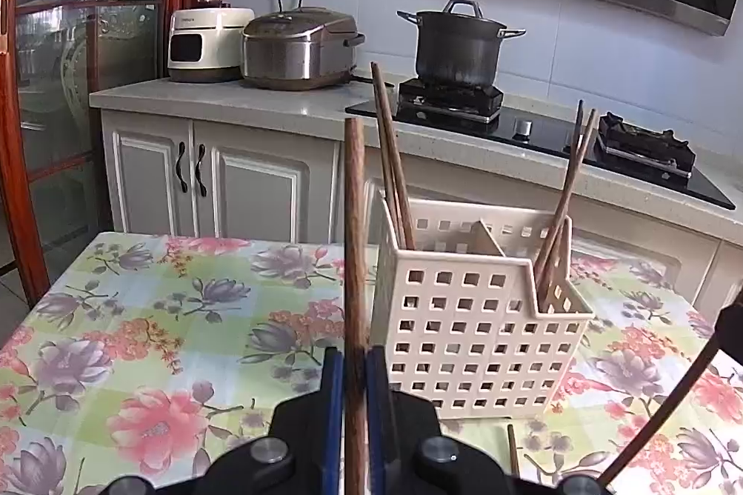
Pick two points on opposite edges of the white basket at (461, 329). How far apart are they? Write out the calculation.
Physical size ≈ 15.9 cm
Edge pixels: (474, 418), (492, 206)
Size in the image = √((492 − 474)² + (418 − 206)²) = 213 px
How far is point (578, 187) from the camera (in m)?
0.679
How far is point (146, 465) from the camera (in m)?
0.262
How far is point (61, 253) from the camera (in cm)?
130.8
